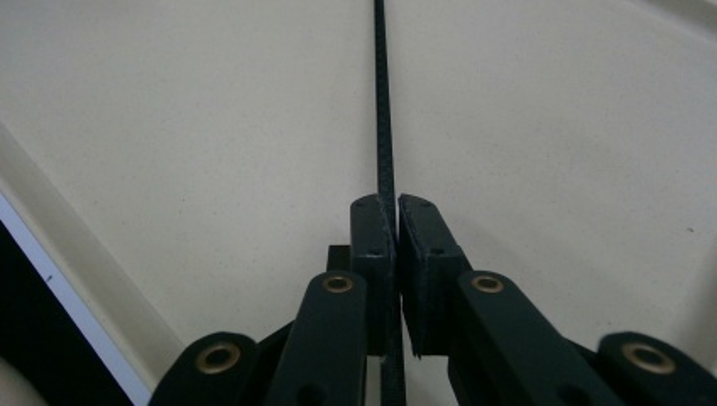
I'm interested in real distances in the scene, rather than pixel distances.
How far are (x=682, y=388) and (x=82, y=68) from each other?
0.737 feet

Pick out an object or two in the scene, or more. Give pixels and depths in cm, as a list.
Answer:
- tray (210,127): 15.3 cm
- chopstick (383,109): 15.1 cm

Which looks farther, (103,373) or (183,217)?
(183,217)

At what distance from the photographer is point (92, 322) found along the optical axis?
116 mm

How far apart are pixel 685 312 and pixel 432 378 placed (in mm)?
85

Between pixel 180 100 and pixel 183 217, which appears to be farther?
pixel 180 100

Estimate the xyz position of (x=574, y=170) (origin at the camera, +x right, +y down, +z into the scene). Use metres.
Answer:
(0.084, -0.013, 0.142)

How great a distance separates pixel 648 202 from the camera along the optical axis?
0.444 feet

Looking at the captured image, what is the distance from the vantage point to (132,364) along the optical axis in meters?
0.108

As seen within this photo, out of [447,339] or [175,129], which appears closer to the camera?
[447,339]

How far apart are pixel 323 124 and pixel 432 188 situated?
0.171 ft

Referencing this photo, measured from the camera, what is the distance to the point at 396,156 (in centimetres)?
14.5

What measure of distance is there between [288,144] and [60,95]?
0.106 metres

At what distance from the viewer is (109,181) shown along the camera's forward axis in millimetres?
142

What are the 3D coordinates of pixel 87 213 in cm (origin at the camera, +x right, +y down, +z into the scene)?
(-10.1, 0.4, 13.6)

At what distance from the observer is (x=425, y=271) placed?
0.075 m

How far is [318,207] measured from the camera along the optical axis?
13.6cm

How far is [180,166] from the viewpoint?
14.5cm
